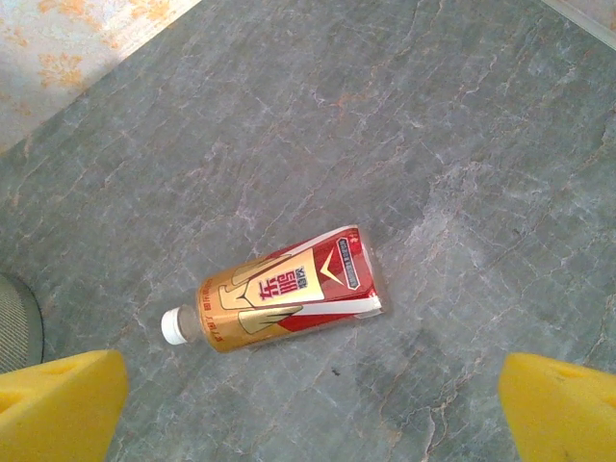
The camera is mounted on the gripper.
Q: Left or right of the gripper: the red-and-gold bottle @ <279, 289>?
A: left
Q: Compute the distance along the gripper's forward axis from the finger tips to the red-and-gold bottle @ <279, 289>.
A: ~15.7 cm
